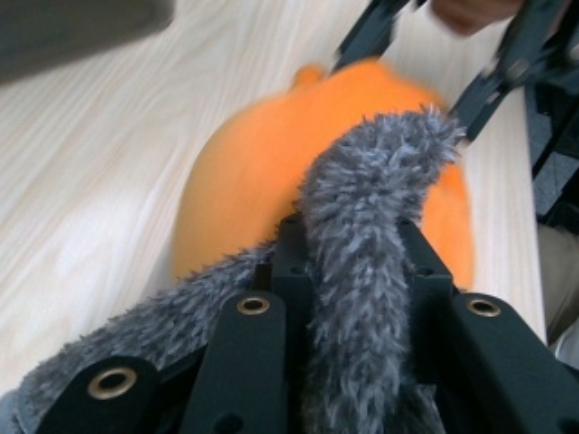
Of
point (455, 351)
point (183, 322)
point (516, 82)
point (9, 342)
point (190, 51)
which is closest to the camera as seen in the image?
point (455, 351)

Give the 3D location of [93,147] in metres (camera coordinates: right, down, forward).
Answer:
(-0.114, -0.041, 0.233)

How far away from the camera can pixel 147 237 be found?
0.686 feet

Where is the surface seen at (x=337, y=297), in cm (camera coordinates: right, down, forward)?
(0.9, 1.5, 7.3)

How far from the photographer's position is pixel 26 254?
198 millimetres

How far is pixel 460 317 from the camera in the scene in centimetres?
6.6

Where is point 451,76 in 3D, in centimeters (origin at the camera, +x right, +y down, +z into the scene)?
(12.8, -11.1, 30.3)

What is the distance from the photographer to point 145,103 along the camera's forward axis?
0.254 meters

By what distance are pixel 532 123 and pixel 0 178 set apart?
1.466m

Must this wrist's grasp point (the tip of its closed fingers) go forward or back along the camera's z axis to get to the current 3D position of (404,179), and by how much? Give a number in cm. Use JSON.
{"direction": "back", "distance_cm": 1.7}

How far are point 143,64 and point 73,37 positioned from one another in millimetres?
52

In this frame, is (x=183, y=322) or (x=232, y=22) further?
(x=232, y=22)

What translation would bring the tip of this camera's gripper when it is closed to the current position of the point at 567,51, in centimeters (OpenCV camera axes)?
(8.5, -6.8, 2.3)

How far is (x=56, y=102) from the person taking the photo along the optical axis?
0.809ft

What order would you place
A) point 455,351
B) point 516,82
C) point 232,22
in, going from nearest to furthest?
point 455,351 → point 516,82 → point 232,22

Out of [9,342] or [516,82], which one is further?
[9,342]

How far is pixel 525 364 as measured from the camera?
0.054 meters

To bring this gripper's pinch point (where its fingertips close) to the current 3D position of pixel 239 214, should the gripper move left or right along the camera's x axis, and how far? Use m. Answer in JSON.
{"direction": "left", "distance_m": 0.028}

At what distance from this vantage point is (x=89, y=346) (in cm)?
8.8

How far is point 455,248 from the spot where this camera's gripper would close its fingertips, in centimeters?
3.6

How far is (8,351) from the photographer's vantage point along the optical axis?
6.91 inches

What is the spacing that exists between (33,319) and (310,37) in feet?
0.857

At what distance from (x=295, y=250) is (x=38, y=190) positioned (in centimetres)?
18.8

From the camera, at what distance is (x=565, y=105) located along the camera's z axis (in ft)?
4.269

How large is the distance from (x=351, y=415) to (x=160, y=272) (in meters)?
0.157

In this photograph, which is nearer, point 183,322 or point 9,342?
point 183,322

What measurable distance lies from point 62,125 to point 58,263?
0.090 metres
